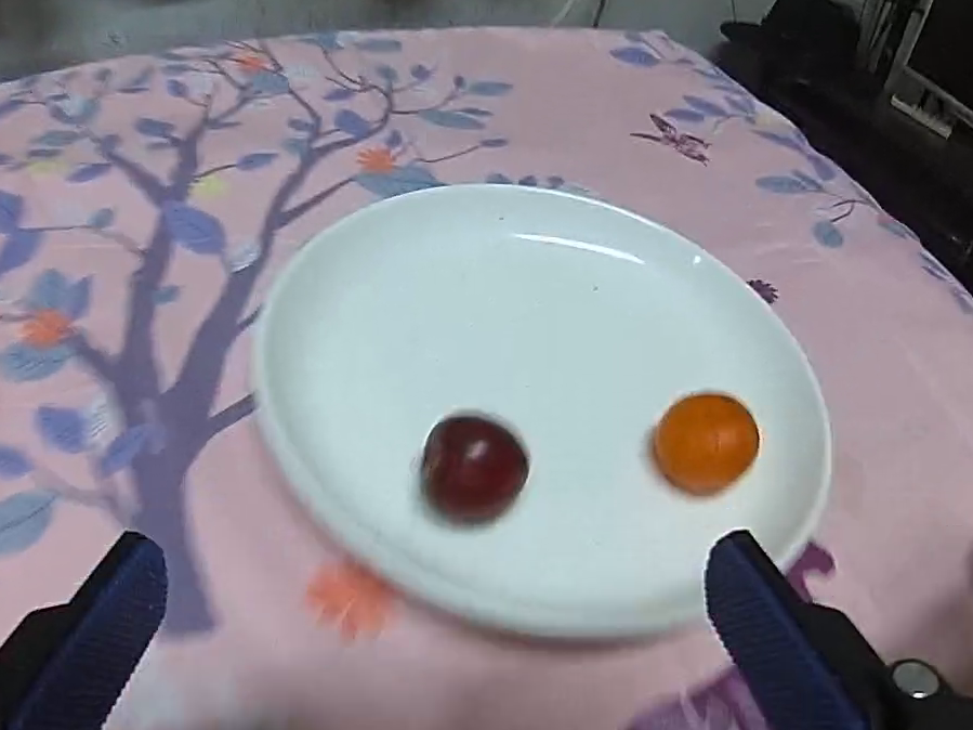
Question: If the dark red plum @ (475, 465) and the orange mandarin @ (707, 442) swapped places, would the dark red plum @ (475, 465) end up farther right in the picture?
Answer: yes

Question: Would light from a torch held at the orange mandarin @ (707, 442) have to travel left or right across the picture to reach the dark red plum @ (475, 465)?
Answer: left

